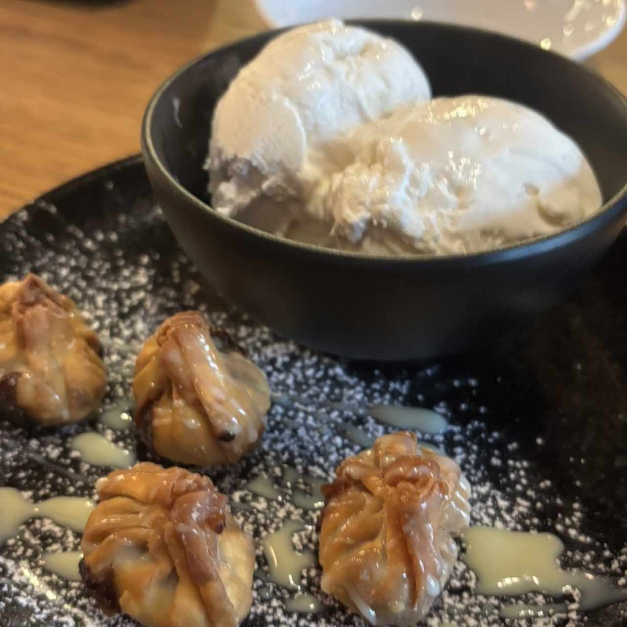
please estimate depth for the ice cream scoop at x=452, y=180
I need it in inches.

About 9.2 inches

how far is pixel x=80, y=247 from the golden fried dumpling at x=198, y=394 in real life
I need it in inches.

About 2.9 inches

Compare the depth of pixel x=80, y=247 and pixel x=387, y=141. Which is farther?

Pixel x=80, y=247

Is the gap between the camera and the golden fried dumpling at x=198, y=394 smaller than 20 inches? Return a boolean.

True

